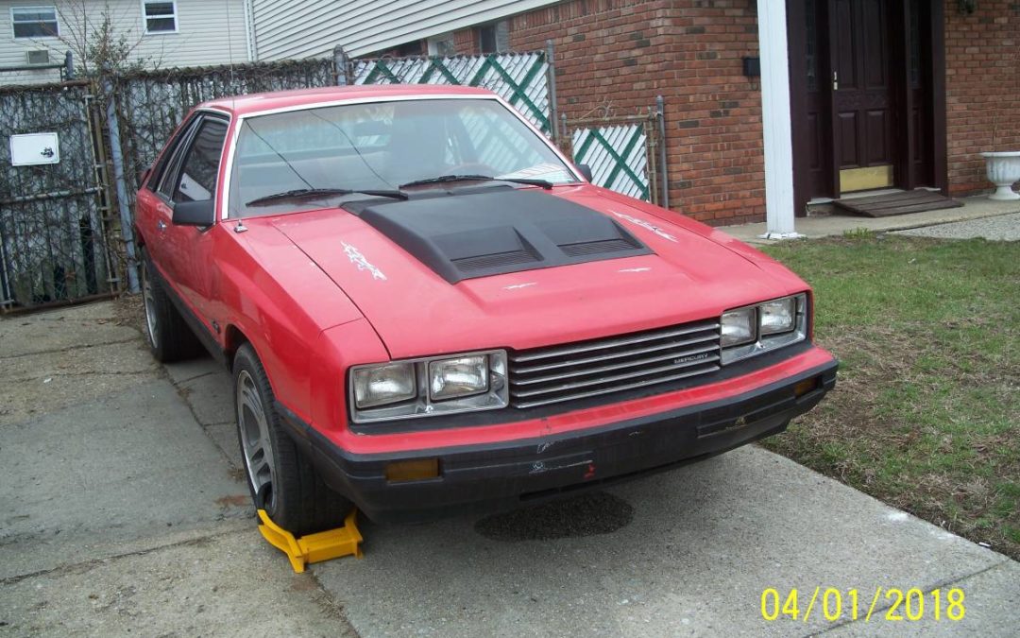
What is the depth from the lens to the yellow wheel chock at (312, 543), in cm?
349.0
